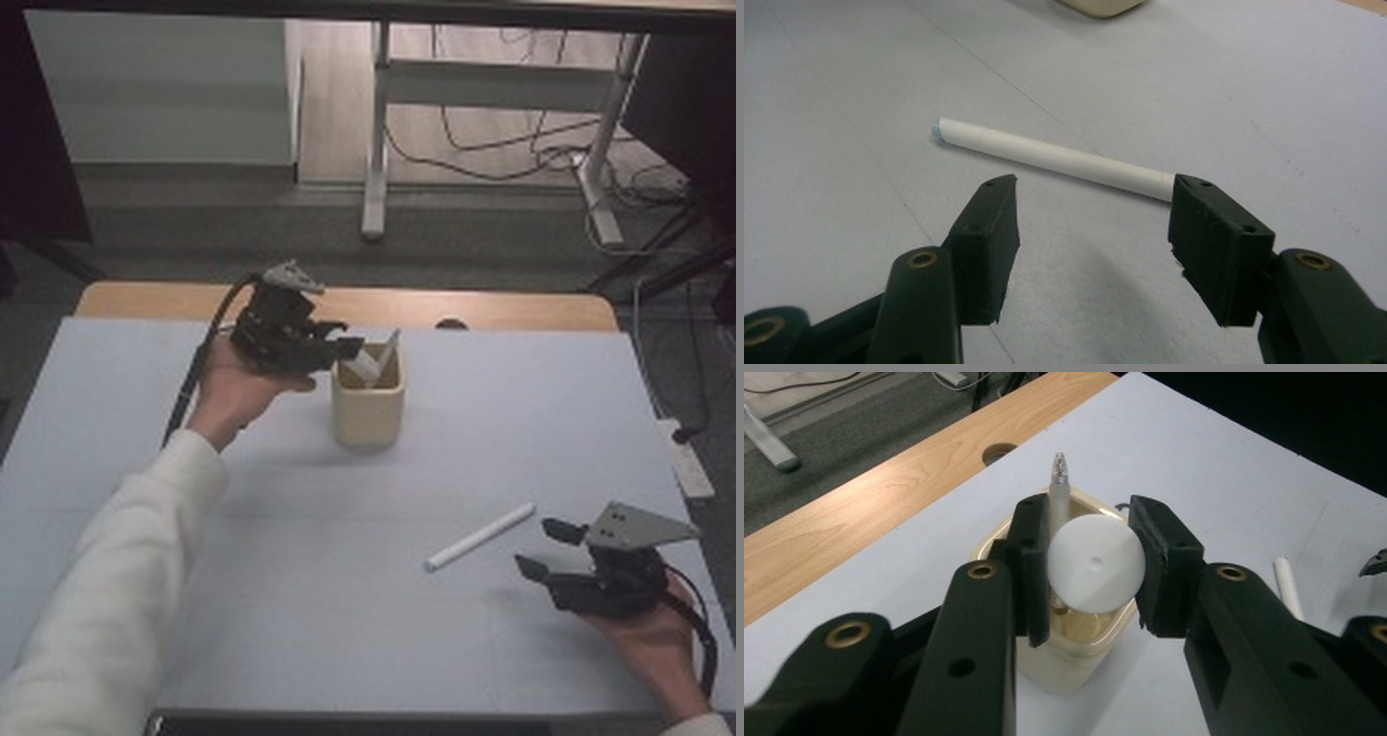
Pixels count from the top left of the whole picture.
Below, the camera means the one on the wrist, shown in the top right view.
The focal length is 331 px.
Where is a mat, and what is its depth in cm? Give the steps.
Position in the image: (1055, 157)
Edge pixels: (1050, 171), (1057, 146)
Size in the image = sqrt((1057 - 1050)^2 + (171 - 146)^2) = 26 px
True size ≈ 1.3 cm
Distance = focal length * true size / size in the image = 331 * 1.3 / 26 = 16.6 cm
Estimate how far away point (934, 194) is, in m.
0.159
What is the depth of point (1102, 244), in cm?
14.4
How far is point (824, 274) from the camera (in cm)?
13.4
